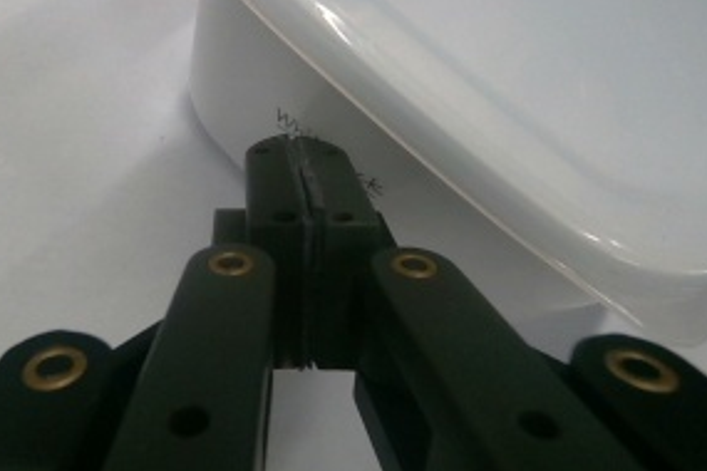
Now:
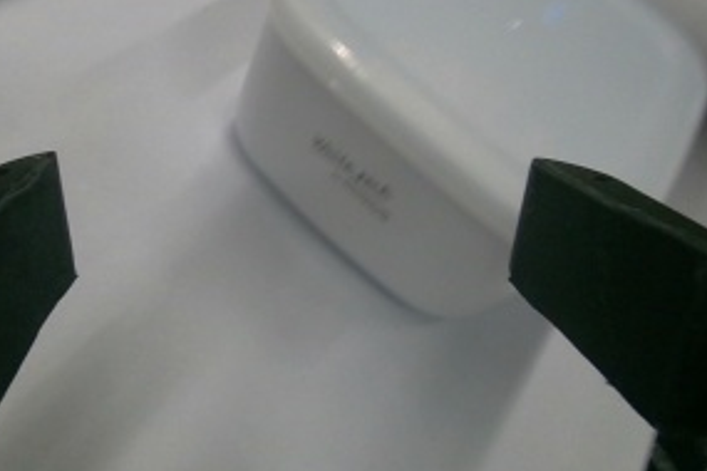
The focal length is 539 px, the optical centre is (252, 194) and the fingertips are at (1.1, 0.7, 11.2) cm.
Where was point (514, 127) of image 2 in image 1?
[562, 83]
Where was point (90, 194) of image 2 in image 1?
[17, 183]
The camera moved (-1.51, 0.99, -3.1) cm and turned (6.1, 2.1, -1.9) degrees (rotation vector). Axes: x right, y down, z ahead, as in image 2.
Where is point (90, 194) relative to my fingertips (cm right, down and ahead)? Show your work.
Match in image 1: (17, 183)
Lens distortion: small
Corrected for the turn = (17, 183) rotated by (-6.1, -2.1, 1.9) degrees = (-8, 233)
Disparity in x = -8 - 90 = -98 px
Pixels from centre = -8 - 252 = -260 px
Depth = (focal length · move right - pixels from centre · move ahead) / disparity = (539 · (-1.51) - (-260) · (-3.1)) / (-98) = (-813.89 - 806) / (-98) = -1619.89 / (-98) = 16.5 cm
Right of the camera = (x - centre x) · depth / focal length = (90 - 252) · 16.5 / 539 = -5.0 cm
Down from the camera = (y - centre y) · depth / focal length = (194 - 194) · 16.5 / 539 = 0.0 cm
From the fingertips = (right, down, depth) - fingertips = (-5.0, 0.0, 16.5) - (1.1, 0.7, 11.2) = (-6.1, -0.7, 5.3) cm
Would closing now pinch that exact spot? no
